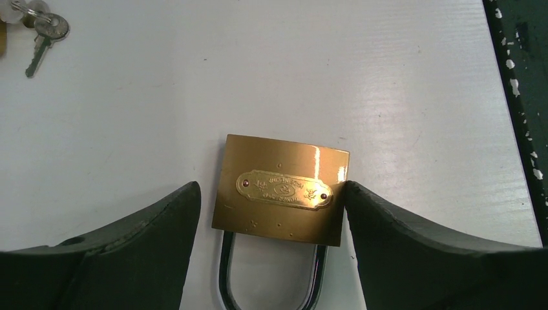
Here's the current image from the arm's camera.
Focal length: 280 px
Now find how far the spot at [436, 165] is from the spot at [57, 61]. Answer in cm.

around 23.9 centimetres

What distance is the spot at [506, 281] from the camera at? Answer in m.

around 0.050 metres

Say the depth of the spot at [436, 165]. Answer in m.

around 0.158 metres

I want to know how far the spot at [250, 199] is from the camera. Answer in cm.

around 14.2 centimetres

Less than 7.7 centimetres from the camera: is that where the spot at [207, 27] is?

no

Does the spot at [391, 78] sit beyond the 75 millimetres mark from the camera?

yes

